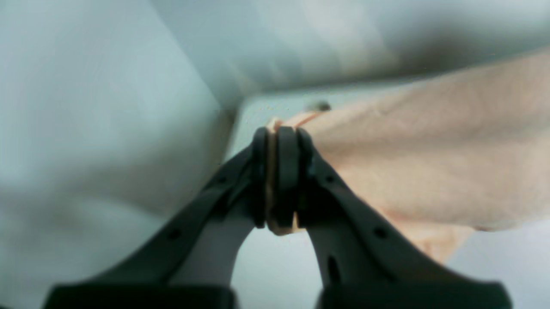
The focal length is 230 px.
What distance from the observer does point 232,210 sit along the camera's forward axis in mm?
80

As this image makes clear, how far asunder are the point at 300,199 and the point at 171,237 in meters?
0.052

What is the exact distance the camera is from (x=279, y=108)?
58.2cm

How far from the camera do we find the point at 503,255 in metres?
0.302

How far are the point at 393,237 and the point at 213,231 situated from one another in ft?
0.166

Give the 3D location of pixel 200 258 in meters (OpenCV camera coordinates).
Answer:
(-0.021, 0.028, 0.063)

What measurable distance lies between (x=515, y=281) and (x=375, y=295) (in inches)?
15.48

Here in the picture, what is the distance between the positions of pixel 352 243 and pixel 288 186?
0.035m

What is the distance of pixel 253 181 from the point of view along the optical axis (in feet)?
0.297

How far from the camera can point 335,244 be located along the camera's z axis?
0.076 meters

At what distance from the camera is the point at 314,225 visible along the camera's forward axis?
0.093 metres

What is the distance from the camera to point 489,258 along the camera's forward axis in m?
0.305

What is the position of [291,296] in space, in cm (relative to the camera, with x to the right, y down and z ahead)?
(1.8, 21.3, 35.6)

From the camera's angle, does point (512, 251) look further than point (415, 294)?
Yes

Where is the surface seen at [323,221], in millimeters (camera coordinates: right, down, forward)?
(16, 23, 84)

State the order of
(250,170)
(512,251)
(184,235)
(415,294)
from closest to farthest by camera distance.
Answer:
(415,294) → (184,235) → (250,170) → (512,251)

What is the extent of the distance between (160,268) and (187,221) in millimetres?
16

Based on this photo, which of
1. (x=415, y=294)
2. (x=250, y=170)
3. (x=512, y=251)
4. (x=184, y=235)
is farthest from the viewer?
(x=512, y=251)

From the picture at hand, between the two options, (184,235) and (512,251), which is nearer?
(184,235)

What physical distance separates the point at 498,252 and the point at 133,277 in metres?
0.424

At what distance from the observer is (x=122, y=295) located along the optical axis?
0.128ft

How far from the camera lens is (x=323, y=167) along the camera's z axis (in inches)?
3.67
